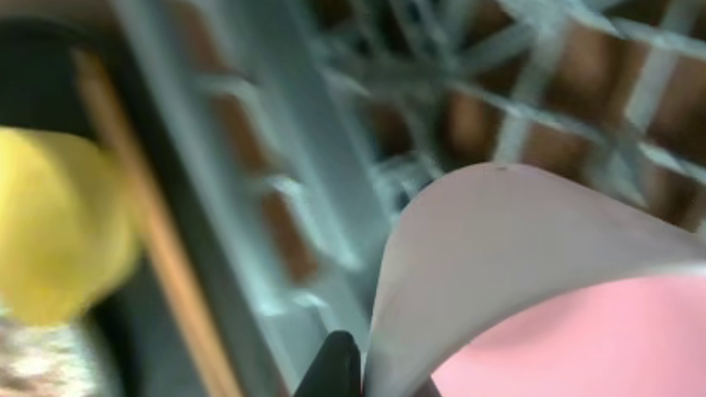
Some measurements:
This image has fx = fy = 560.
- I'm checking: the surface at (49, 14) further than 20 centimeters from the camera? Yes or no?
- yes
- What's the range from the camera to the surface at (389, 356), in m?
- 0.082 meters
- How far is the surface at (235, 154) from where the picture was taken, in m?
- 0.188 meters
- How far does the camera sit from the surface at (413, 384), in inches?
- 2.8 inches
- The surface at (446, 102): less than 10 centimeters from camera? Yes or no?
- no
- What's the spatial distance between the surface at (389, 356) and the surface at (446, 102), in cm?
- 16.2 centimeters
